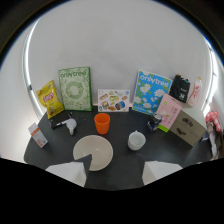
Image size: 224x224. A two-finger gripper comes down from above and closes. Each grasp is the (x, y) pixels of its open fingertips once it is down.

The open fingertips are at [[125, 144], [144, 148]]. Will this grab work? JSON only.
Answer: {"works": true}

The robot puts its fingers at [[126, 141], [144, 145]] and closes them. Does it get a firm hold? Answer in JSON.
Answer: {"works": true}

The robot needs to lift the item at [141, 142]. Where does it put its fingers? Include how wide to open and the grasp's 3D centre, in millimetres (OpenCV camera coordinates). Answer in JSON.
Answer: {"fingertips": [[126, 138], [144, 146]], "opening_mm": 90, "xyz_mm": [106, 133, 366]}

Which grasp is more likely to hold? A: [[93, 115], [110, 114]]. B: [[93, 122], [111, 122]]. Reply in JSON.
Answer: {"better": "B", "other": "misses"}

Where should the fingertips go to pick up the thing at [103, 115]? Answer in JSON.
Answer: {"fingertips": [[93, 123], [111, 122]]}

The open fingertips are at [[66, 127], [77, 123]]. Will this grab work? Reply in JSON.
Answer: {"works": true}

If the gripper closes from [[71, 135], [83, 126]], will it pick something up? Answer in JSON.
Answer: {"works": false, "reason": "misses"}

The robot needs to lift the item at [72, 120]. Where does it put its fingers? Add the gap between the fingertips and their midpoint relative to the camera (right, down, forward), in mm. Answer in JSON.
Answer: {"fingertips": [[66, 124], [77, 128]], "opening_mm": 79, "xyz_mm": [-217, 75, 432]}

